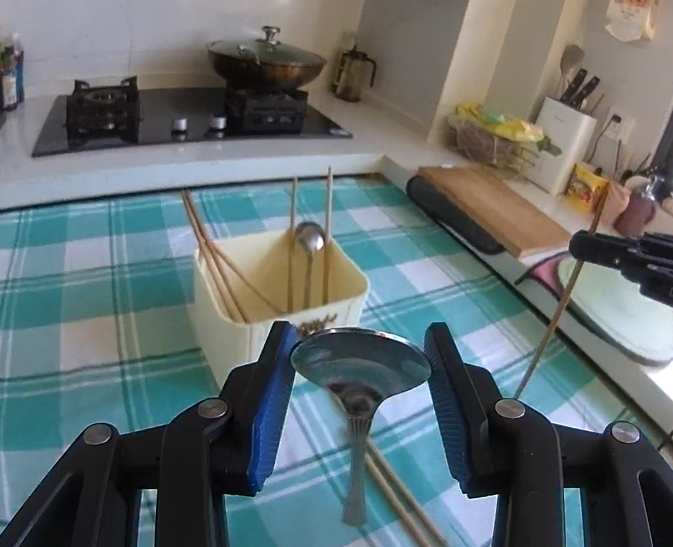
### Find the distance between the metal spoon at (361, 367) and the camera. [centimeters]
11.1

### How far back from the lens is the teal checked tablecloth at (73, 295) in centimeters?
45.4

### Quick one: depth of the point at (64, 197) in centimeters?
58.1

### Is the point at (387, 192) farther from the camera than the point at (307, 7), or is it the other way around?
point at (307, 7)

